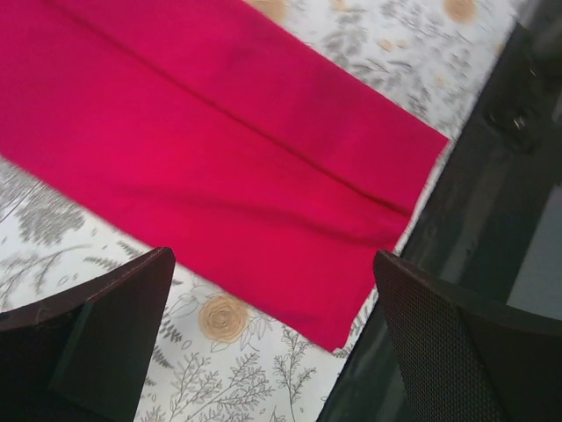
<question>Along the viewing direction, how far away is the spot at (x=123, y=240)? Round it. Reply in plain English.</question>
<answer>From where the picture was taken, the spot at (x=123, y=240) is about 28 centimeters away.</answer>
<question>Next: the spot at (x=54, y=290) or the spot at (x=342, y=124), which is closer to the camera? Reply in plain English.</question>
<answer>Depth-wise, of the spot at (x=54, y=290) and the spot at (x=342, y=124), the nearer is the spot at (x=54, y=290).</answer>
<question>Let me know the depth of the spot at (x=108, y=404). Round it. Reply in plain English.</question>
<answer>Looking through the camera, the spot at (x=108, y=404) is about 9 centimeters away.</answer>
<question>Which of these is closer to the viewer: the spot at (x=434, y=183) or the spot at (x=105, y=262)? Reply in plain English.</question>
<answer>When the spot at (x=434, y=183) and the spot at (x=105, y=262) are compared by distance to the camera, the closer is the spot at (x=105, y=262).</answer>
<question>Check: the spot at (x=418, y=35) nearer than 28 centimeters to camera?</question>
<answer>no</answer>
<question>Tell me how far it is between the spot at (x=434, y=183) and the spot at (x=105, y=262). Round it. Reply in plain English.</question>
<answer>The Euclidean distance from the spot at (x=434, y=183) to the spot at (x=105, y=262) measures 31 centimeters.</answer>
